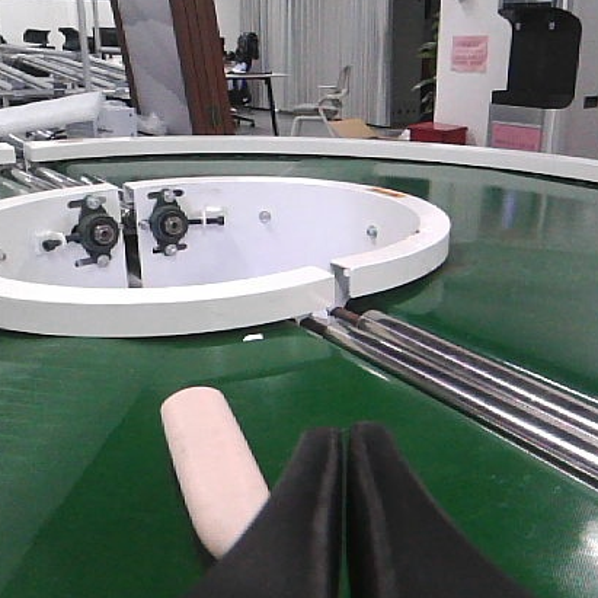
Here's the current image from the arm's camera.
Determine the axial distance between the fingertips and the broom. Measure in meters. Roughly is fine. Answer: 0.20
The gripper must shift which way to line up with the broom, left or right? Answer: left
